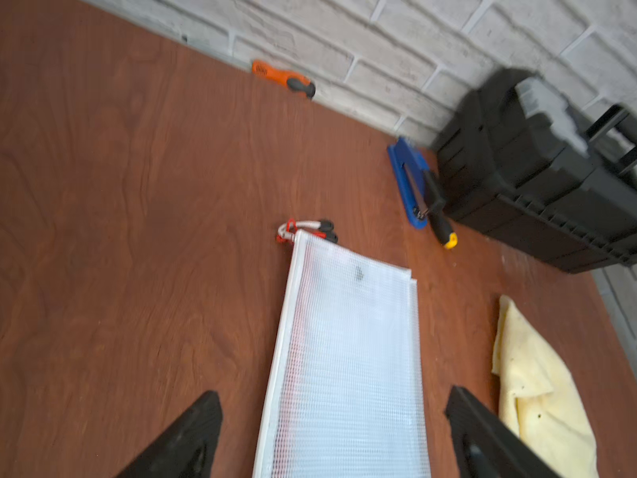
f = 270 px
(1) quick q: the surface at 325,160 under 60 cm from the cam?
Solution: Yes
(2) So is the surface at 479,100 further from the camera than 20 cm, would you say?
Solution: Yes
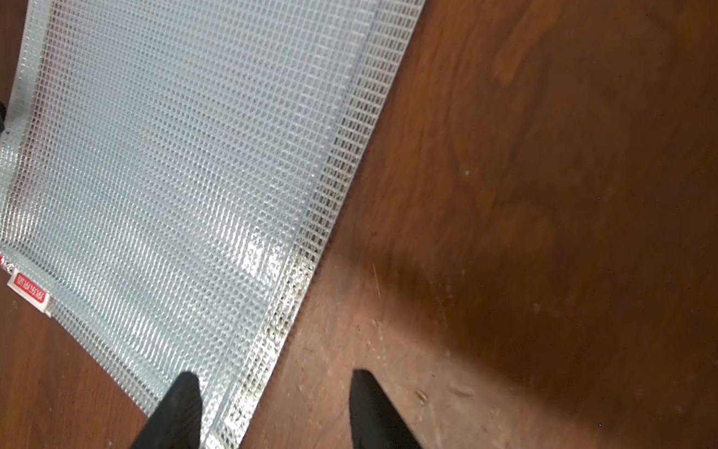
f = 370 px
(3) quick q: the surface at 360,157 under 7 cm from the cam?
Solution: No
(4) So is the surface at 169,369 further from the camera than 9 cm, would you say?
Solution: Yes
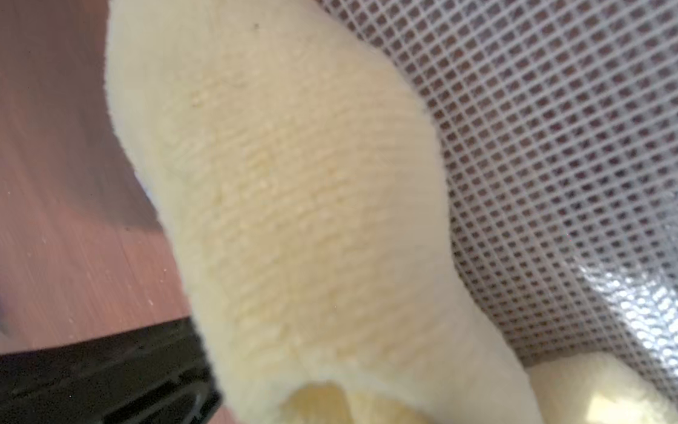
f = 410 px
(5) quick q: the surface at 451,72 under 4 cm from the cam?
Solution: No
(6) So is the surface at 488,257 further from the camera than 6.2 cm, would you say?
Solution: Yes
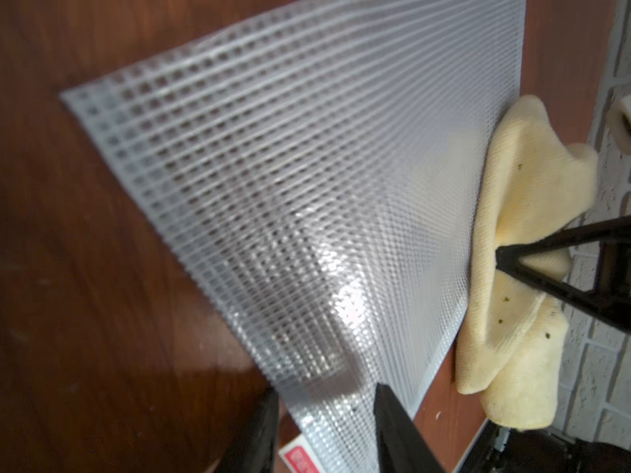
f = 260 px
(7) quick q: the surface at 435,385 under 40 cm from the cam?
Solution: Yes
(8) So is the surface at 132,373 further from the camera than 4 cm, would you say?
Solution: Yes
